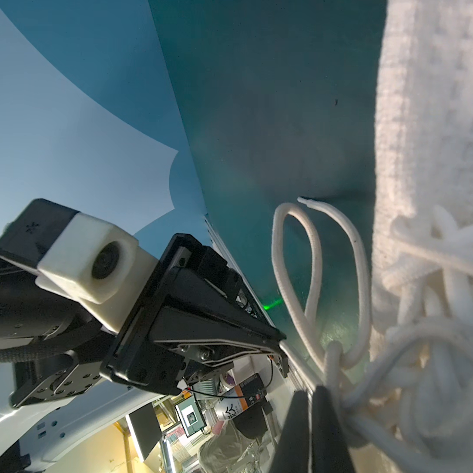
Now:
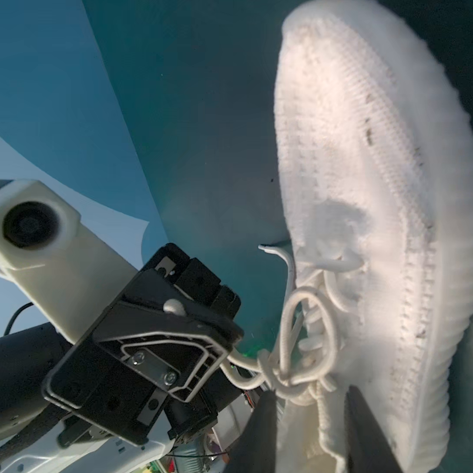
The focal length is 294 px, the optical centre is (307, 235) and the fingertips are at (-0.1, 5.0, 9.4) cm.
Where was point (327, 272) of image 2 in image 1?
[454, 272]
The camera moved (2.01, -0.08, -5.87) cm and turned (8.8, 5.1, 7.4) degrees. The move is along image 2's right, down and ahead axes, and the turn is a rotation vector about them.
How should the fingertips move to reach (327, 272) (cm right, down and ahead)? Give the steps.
Match in image 1: (454, 272)
Lens distortion: small
With the camera's turn undone = (454, 272) rotated by (-8.8, -5.1, -7.4) degrees = (432, 299)
Parallax in x = 432 - 327 = 105 px
Pixels from centre = 432 - 307 = 125 px
Depth = (focal length · move right - pixels from centre · move ahead) / parallax = (294 · 2.01 - 125 · (-5.87)) / 105 = (590.94 - (-733.75)) / 105 = 1324.69 / 105 = 12.6 cm
Right of the camera = (x - centre x) · depth / focal length = (327 - 307) · 12.6 / 294 = 0.9 cm
Down from the camera = (y - centre y) · depth / focal length = (272 - 235) · 12.6 / 294 = 1.6 cm
From the fingertips = (right, down, depth) - fingertips = (0.9, 1.6, 12.6) - (-0.1, 5.0, 9.4) = (1.0, -3.4, 3.2) cm
Would the fingertips close on that exact spot? no
